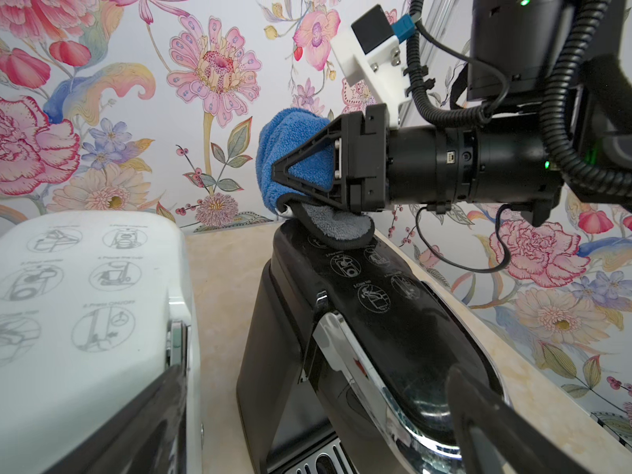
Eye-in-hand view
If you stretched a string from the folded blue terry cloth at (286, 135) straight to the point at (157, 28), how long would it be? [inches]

~12.3 inches

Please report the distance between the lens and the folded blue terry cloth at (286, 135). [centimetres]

~22.2 centimetres

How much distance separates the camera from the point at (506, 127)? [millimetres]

~159 millimetres

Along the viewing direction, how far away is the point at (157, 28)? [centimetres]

~36.7 centimetres

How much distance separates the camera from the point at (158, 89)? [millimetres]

~405 millimetres

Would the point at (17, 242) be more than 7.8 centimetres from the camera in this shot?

yes

